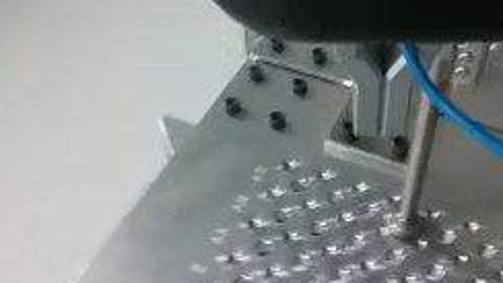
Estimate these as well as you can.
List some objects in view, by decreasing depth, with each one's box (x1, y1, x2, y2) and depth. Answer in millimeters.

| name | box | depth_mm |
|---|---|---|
| black bolt | [225, 97, 241, 116] | 372 |
| black bolt | [268, 112, 287, 130] | 359 |
| black bolt | [392, 136, 410, 161] | 346 |
| metal rod | [398, 43, 456, 238] | 261 |

